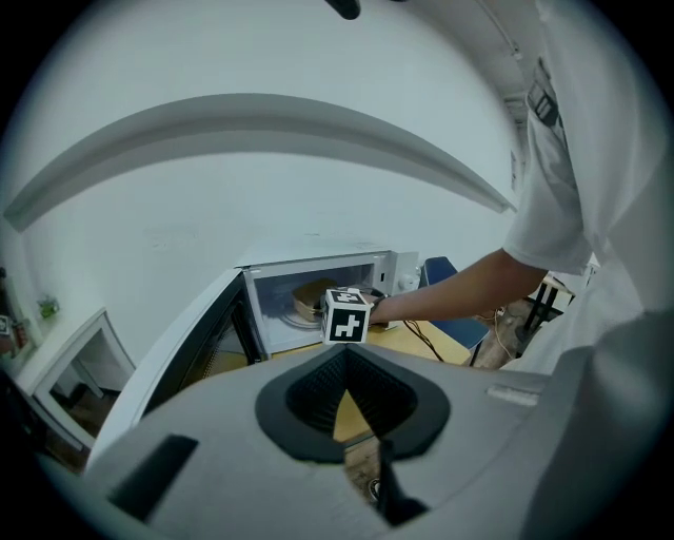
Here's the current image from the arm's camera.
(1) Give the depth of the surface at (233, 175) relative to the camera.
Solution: 50.5 cm.
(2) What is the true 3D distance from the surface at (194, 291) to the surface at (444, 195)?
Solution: 159.5 cm.
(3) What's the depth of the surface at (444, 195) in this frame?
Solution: 97.6 cm.
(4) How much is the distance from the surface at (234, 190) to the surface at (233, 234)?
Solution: 17.8 cm.
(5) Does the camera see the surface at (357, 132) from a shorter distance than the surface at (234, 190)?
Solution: No.
